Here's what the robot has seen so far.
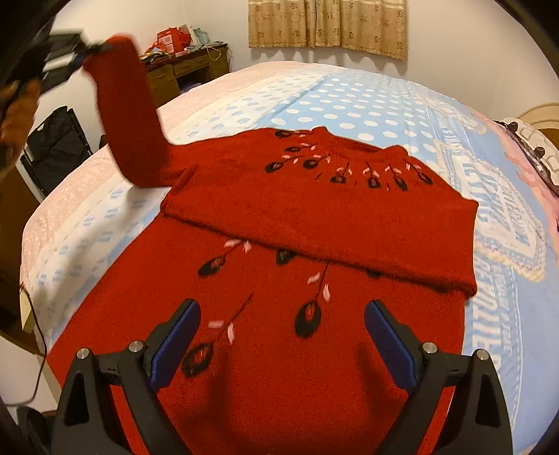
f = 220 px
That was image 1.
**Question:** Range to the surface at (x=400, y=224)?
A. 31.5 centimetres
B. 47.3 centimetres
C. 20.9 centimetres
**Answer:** C.

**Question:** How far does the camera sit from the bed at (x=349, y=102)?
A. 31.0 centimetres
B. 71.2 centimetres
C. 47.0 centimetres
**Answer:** C.

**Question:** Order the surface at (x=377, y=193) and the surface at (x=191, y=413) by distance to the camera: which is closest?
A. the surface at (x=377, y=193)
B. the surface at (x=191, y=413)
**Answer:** B.

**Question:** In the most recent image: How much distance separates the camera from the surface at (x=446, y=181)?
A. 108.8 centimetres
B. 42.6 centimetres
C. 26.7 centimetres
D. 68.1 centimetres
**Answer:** C.

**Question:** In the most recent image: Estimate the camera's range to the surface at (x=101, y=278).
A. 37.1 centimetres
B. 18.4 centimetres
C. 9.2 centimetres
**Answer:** B.

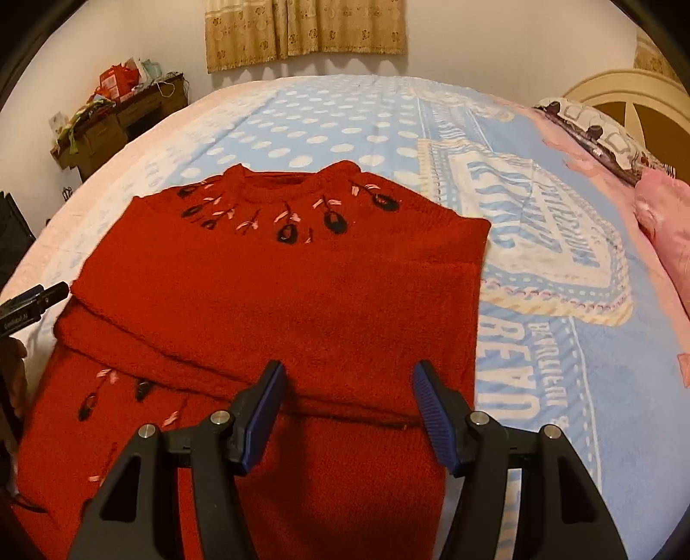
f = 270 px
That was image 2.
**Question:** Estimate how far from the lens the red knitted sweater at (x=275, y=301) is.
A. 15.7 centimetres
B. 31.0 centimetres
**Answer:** A.

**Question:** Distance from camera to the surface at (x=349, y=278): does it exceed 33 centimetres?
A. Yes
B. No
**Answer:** B.

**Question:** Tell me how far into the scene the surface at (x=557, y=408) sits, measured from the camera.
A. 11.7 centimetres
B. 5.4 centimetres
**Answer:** A.

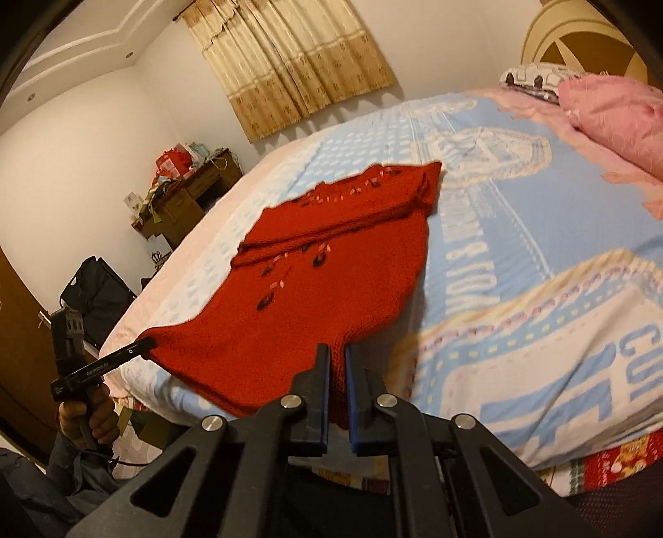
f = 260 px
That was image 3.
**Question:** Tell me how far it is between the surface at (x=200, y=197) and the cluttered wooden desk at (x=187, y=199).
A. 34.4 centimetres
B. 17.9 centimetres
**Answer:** A.

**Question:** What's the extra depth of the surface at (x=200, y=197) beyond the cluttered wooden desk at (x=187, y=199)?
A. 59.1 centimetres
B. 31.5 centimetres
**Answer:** B.

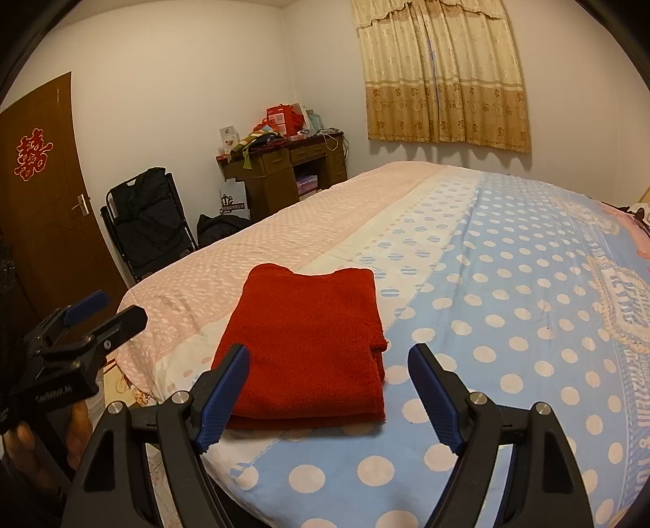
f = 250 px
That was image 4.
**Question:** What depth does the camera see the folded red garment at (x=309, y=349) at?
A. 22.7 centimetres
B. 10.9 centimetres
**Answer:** A.

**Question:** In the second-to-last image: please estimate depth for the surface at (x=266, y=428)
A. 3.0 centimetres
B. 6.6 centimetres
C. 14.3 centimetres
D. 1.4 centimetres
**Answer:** B.

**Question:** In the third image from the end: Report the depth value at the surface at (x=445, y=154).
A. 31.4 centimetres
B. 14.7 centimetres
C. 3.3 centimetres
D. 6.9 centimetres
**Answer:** A.

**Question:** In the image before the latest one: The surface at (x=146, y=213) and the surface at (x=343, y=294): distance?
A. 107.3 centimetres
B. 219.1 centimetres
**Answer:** B.

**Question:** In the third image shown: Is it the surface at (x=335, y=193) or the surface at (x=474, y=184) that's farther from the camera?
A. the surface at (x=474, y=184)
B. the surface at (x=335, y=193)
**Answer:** B.

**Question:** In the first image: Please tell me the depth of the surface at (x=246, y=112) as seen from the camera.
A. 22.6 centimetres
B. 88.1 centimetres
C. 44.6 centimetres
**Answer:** C.

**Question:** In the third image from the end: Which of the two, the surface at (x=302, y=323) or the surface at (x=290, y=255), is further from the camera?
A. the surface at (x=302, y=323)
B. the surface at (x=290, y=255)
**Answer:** B.

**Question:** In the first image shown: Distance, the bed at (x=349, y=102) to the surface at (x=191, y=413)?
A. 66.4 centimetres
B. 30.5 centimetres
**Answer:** A.

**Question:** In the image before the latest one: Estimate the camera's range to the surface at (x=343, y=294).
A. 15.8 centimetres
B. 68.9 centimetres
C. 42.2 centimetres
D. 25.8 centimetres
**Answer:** D.

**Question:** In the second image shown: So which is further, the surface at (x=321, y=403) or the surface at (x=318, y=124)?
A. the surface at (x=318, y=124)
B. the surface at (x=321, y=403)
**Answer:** A.

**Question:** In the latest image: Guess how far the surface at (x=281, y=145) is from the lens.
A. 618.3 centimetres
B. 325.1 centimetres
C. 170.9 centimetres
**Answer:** C.

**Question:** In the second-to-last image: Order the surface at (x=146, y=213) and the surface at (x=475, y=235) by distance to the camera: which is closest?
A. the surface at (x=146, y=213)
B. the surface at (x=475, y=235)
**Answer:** B.

